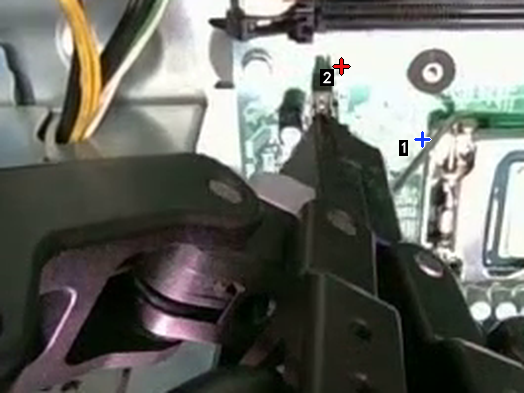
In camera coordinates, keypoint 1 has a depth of 20.5cm.
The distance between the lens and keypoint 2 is 19.6cm.
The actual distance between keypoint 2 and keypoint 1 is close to 3.0cm.
